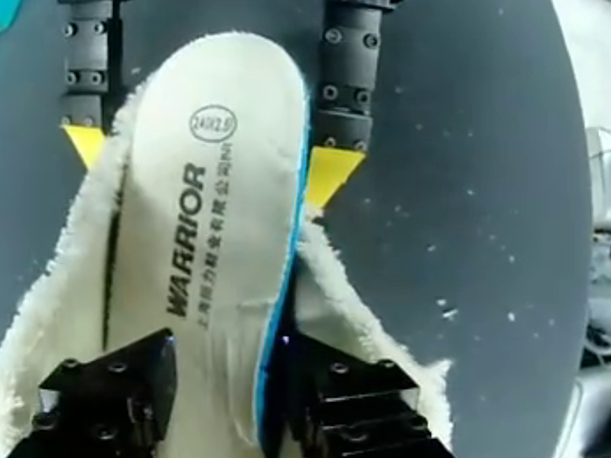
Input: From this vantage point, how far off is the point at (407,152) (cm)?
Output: Approximately 17.2 cm.
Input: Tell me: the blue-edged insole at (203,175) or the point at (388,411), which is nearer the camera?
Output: The point at (388,411).
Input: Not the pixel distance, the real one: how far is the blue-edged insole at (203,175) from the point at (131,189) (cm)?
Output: Approximately 2.6 cm.
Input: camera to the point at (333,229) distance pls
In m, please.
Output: Approximately 0.165 m.
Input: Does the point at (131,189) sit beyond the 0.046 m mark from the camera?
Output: Yes.
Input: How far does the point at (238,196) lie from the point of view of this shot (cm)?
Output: Approximately 11.1 cm.
